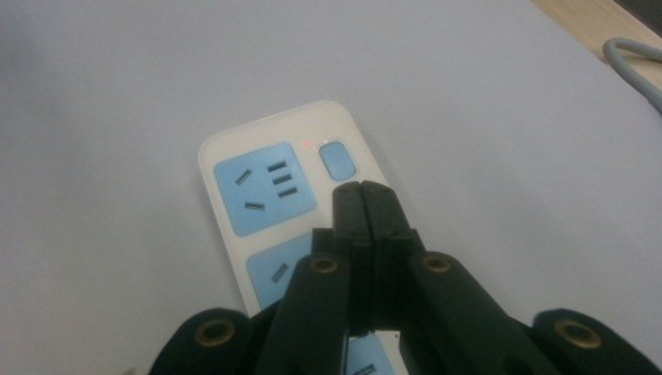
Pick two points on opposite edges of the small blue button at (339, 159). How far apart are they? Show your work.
Physical size ≈ 1.1 cm
Endpoints: (327, 166), (349, 155)
Apparent size = √((349 − 327)² + (166 − 155)²) = 25 px
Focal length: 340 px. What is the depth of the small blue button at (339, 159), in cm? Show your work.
Distance = focal length × physical size ÷ apparent size = 340 × 1.1 ÷ 25 = 15.0 cm
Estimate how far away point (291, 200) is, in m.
0.139
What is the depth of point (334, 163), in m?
0.148
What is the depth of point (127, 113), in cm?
18.1
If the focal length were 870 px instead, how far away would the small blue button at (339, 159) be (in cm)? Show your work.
Distance = focal length × physical size ÷ apparent size = 870 × 1.1 ÷ 25 = 38.3 cm
